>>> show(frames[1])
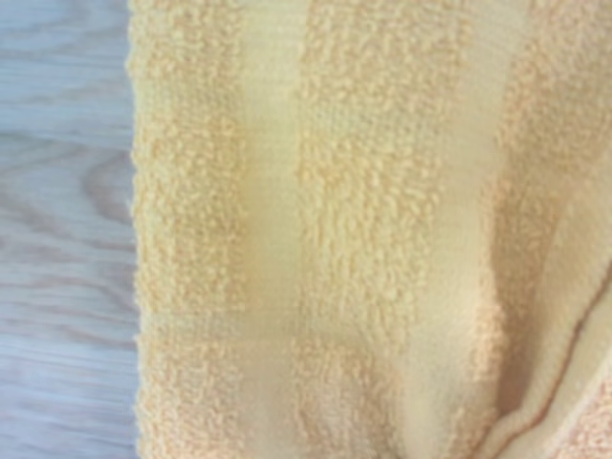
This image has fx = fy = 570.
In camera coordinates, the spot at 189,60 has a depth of 144 mm.
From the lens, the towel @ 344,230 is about 142 mm away.
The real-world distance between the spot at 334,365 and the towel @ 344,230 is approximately 34 mm.
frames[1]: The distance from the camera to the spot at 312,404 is 146 mm.
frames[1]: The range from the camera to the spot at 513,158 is 142 mm.
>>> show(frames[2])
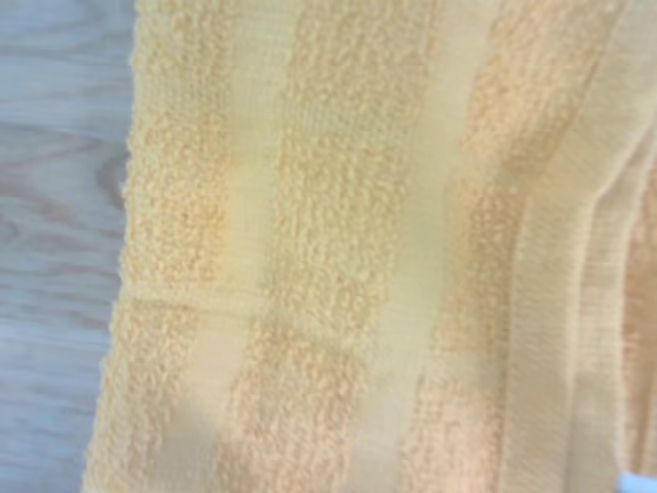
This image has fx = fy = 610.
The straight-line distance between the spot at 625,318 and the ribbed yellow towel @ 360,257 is 72 mm.
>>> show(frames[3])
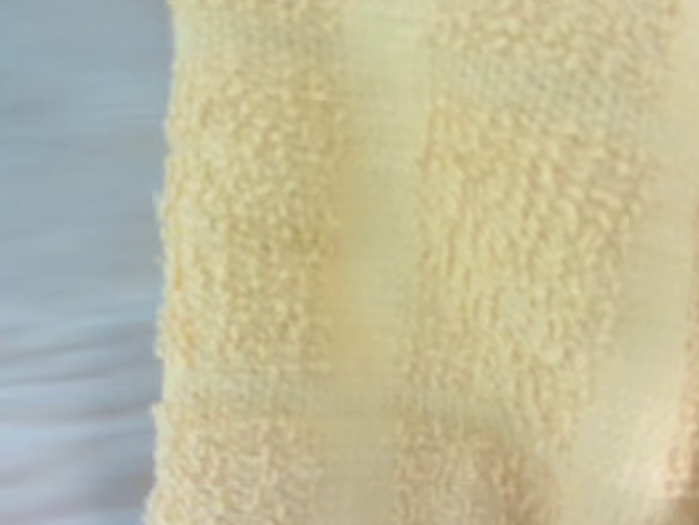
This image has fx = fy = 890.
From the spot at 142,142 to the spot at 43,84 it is 19 mm.
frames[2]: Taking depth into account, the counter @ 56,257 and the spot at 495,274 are 119 mm apart.
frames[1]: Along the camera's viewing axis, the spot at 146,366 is 150 mm out.
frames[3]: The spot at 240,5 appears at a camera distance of 145 mm.
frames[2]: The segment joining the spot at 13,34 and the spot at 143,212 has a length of 61 mm.
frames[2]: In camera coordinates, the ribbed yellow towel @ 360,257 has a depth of 156 mm.
